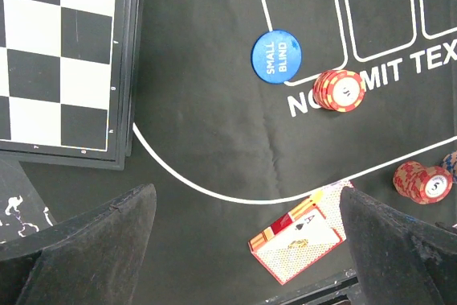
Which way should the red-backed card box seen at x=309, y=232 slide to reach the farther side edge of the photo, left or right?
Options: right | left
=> left
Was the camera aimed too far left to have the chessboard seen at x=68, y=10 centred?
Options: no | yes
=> no
